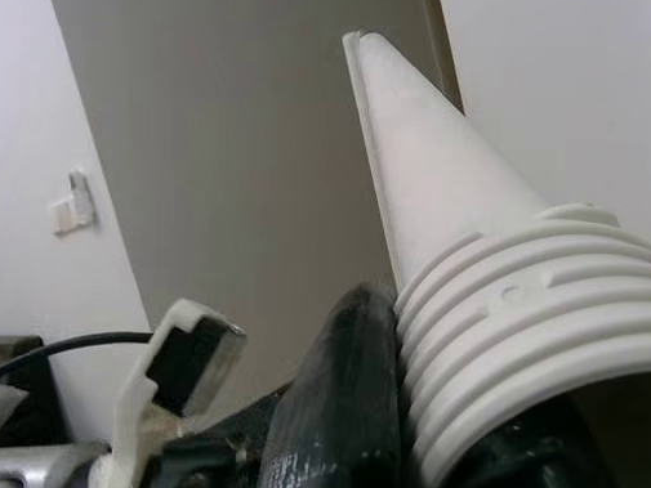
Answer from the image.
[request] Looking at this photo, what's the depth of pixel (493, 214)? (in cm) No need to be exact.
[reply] The depth is 8 centimeters.
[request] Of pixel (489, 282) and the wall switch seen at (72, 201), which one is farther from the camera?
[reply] The wall switch seen at (72, 201) is the farther one.
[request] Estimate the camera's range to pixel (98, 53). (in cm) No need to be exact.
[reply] Depth: 93 centimeters.
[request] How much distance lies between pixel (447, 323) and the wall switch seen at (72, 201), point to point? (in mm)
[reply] Best guess: 1106 millimeters.
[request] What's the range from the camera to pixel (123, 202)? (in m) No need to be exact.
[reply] Estimated at 0.92 meters.
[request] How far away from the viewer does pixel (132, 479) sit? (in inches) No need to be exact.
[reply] 7 inches, roughly.
